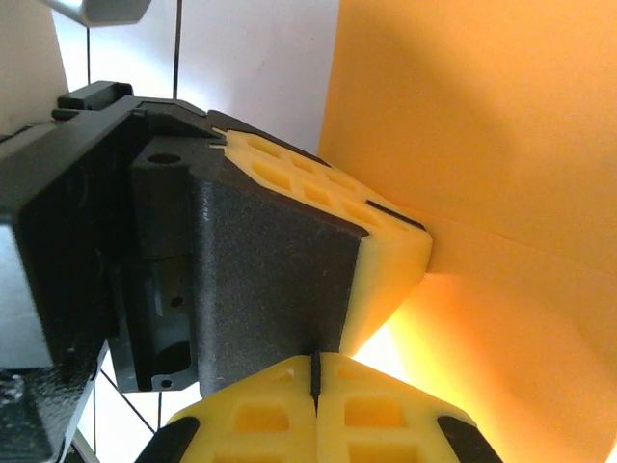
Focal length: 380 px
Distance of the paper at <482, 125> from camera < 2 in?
no
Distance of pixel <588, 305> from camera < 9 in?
yes
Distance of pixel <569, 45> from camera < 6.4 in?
yes
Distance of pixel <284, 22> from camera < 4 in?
no
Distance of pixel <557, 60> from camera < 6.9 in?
yes
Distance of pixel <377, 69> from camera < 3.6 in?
no
